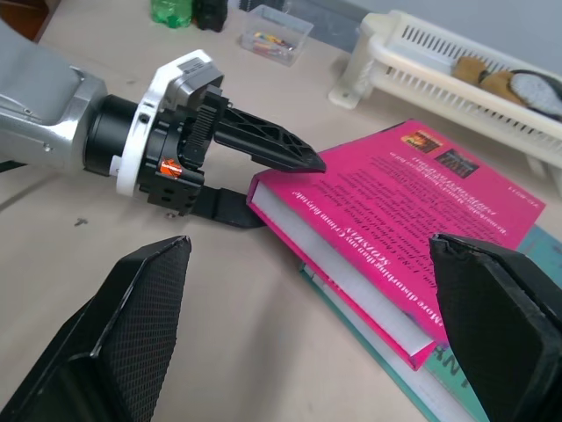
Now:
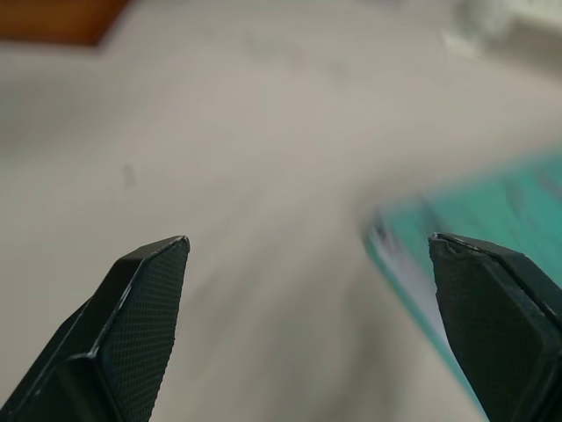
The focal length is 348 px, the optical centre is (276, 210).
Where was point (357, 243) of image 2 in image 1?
[286, 265]
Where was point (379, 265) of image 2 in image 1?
[305, 281]
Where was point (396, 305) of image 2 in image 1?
[321, 309]
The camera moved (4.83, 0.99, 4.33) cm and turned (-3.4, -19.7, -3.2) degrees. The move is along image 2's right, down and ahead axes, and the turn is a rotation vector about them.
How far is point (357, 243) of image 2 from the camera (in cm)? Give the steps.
In image 1: (286, 265)
Lens distortion: small
With the camera's turn undone = (286, 265) rotated by (3.4, 19.7, 3.2) degrees = (409, 251)
Shift in x = 409 - 357 = 52 px
Pixels from centre = 409 - 276 = 133 px
Depth = (focal length · move right - pixels from centre · move ahead) / shift = (348 · 4.83 - 133 · 4.33) / 52 = (1680.84 - 575.89) / 52 = 1104.95 / 52 = 21.2 cm
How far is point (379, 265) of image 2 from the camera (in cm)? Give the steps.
In image 1: (305, 281)
Lens distortion: small
With the camera's turn undone = (305, 281) rotated by (3.4, 19.7, 3.2) degrees = (429, 270)
Shift in x = 429 - 379 = 50 px
Pixels from centre = 429 - 276 = 153 px
Depth = (focal length · move right - pixels from centre · move ahead) / shift = (348 · 4.83 - 153 · 4.33) / 50 = (1680.84 - 662.49) / 50 = 1018.35 / 50 = 20.4 cm
